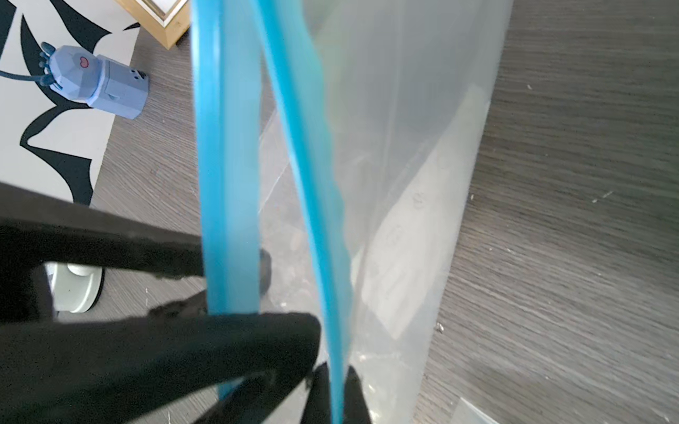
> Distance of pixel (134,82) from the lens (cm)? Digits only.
43
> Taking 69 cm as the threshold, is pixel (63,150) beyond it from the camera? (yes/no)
No
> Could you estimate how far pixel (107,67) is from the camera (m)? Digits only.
0.41
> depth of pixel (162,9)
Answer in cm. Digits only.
37
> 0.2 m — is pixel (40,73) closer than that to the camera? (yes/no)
No
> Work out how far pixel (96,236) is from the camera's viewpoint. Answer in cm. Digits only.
9
